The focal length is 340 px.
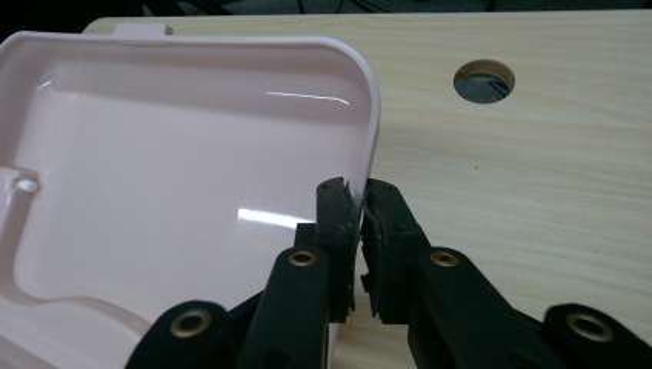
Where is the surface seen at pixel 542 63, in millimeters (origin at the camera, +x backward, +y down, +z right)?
(-280, -101, 183)

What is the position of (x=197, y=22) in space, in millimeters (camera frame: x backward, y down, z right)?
(-424, -207, -163)

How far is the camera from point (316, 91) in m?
0.167

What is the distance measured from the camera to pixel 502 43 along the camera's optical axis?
0.298 m

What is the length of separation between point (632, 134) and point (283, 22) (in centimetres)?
34.0

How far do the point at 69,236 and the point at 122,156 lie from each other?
6.1cm

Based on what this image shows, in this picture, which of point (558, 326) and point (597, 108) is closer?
point (558, 326)

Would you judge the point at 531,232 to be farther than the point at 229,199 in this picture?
Yes

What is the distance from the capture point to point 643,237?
211mm

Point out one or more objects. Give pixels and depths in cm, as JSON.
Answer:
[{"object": "open pink lid", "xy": [192, 177], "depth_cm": 19.2}]

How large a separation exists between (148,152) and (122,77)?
0.052 metres

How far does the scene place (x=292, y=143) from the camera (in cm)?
17.7

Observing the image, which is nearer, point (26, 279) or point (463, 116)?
point (26, 279)

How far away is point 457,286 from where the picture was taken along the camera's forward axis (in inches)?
2.42

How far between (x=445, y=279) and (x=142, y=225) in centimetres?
18.7

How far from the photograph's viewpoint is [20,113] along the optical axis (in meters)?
0.220

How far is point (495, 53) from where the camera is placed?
29.5 centimetres

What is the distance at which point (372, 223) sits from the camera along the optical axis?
8.8cm
